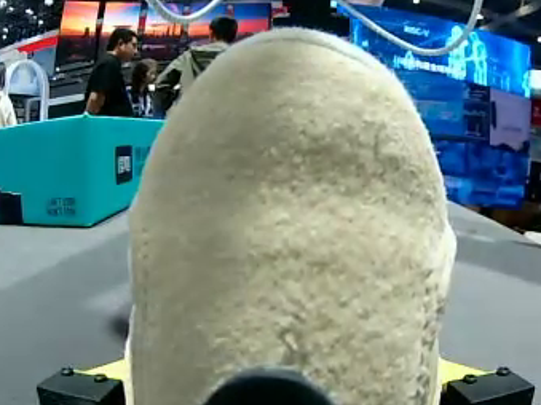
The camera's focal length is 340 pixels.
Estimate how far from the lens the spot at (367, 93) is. Close to 2.5 in.
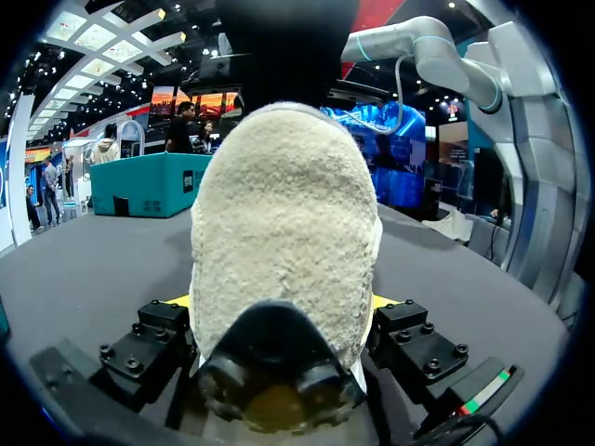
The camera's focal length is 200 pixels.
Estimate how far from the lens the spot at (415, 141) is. Close to 88.2 in.
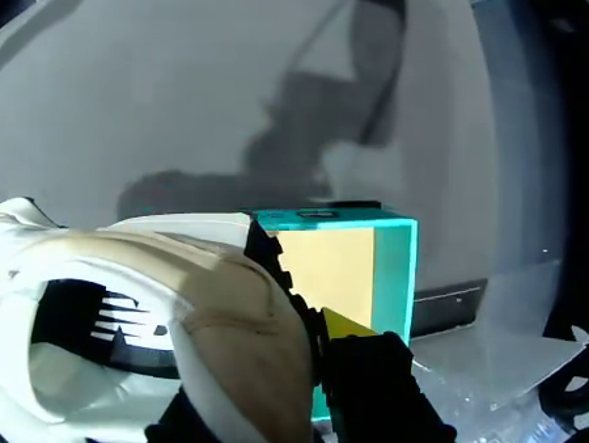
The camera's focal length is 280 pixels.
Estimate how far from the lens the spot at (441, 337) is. Close to 18.5 in.
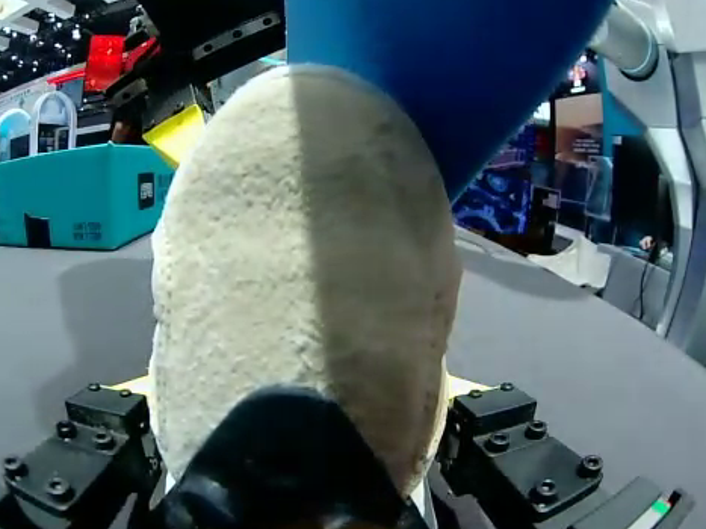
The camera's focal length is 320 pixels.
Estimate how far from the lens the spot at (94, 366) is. Close to 5.2 in.
